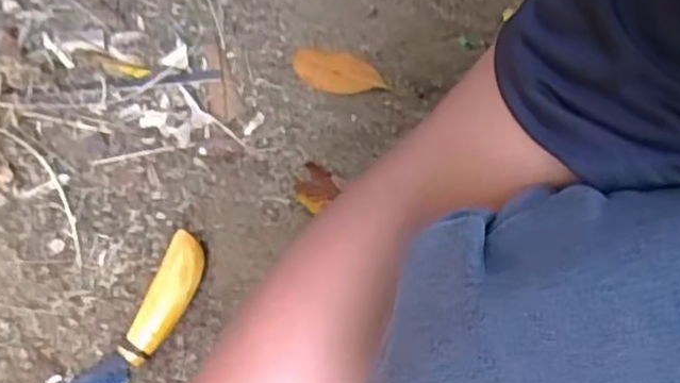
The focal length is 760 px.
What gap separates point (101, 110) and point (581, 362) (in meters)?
0.624

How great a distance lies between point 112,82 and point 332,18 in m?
0.229

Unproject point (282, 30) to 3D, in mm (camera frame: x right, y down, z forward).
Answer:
(-57, -163, 785)

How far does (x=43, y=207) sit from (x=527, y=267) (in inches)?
22.25

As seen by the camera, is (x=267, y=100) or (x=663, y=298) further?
(x=267, y=100)

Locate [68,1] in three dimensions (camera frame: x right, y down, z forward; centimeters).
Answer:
(-26.1, -18.4, 77.1)

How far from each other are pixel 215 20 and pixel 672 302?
0.670 meters

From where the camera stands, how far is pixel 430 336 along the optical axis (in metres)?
0.191

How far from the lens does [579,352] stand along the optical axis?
16.4cm

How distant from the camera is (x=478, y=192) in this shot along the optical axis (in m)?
0.288

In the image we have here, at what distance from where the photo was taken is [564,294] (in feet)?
0.582

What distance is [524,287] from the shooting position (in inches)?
7.31

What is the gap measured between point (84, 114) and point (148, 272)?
0.534ft

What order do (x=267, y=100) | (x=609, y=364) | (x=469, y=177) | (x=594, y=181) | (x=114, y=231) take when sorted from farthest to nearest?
(x=267, y=100) → (x=114, y=231) → (x=469, y=177) → (x=594, y=181) → (x=609, y=364)

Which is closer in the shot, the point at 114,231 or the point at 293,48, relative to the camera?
the point at 114,231

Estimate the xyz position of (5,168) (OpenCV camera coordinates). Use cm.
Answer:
(-28.4, -1.9, 67.9)

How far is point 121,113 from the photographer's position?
716mm

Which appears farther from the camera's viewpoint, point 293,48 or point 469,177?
point 293,48

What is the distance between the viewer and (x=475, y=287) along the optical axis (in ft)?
0.638

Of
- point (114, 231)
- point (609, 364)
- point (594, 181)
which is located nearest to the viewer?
point (609, 364)

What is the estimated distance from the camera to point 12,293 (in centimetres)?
64.2

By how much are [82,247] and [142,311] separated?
8.2 centimetres

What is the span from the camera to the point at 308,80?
755mm
